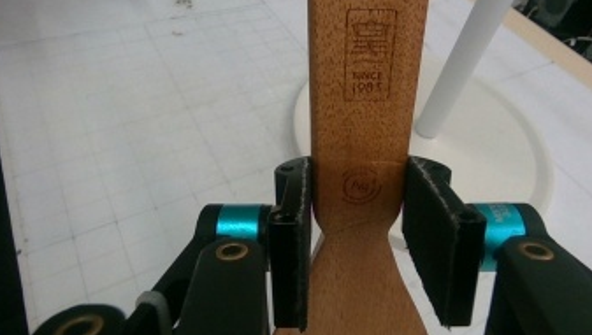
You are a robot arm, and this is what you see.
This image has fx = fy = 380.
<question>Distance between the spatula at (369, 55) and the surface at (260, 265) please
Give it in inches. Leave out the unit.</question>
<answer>2.0</answer>
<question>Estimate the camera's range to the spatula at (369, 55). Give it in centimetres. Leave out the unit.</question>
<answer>8.4</answer>
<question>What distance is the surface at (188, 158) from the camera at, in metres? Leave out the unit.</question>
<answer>0.273</answer>
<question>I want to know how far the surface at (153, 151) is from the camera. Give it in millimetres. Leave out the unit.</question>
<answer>274</answer>
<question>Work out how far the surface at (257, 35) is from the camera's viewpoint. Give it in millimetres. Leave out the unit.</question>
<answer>375</answer>
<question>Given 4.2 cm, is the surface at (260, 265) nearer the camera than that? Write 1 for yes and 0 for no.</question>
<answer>0</answer>
